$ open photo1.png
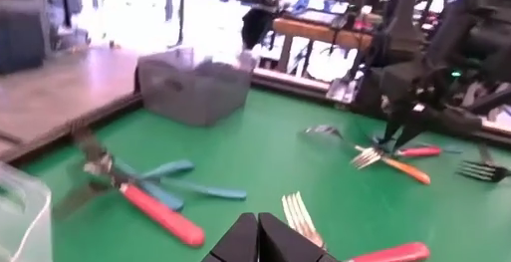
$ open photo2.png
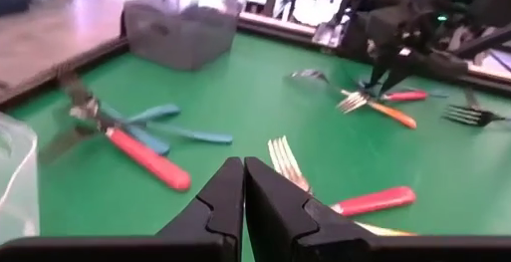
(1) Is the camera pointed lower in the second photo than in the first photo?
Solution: yes
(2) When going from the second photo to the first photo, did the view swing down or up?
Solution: up
